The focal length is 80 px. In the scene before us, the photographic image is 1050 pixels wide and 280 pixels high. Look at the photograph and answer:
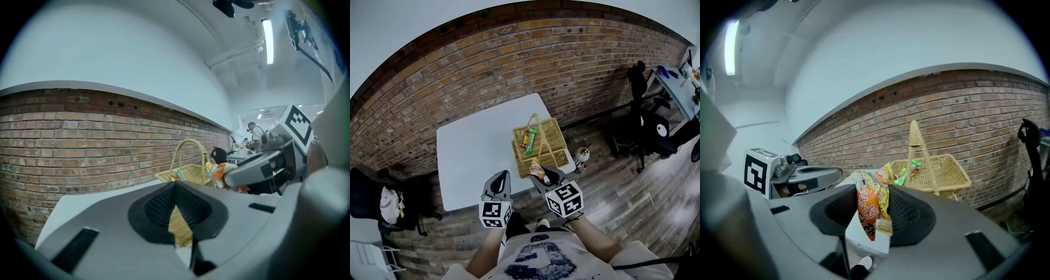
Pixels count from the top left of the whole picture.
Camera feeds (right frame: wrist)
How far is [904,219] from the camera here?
0.197ft

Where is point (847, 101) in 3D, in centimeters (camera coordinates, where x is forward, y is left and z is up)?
(66.9, 23.5, 38.2)

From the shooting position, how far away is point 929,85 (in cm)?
47.3

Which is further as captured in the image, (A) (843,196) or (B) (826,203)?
(A) (843,196)

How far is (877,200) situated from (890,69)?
2.239 feet

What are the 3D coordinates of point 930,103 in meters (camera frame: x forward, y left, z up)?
(0.504, -0.412, 0.304)

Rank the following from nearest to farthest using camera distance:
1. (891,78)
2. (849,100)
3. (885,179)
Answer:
(885,179)
(891,78)
(849,100)

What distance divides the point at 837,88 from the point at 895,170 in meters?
0.822

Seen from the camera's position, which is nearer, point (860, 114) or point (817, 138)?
point (860, 114)

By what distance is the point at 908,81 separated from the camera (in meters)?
0.527

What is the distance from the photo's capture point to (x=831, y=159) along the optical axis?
1093mm

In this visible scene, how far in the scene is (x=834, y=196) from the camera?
61 millimetres

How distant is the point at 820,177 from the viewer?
129 millimetres

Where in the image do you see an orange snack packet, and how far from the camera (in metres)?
[866,210], 0.080 metres

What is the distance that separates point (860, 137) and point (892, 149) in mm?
331

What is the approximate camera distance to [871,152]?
79.5 centimetres

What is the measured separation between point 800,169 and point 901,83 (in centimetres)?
77.7

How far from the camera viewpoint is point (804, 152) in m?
1.535
